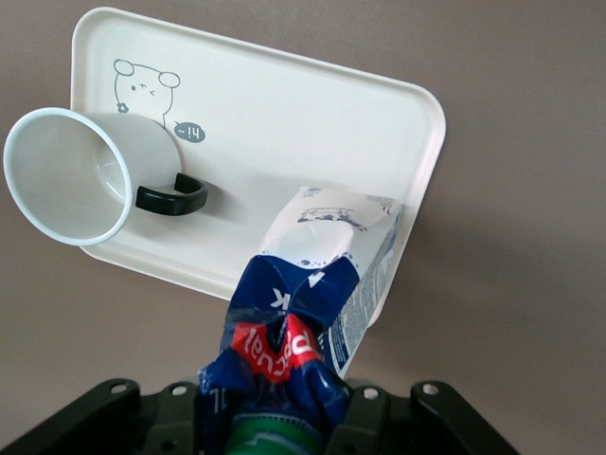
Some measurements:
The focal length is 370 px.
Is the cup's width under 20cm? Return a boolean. true
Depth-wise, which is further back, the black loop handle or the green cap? black loop handle
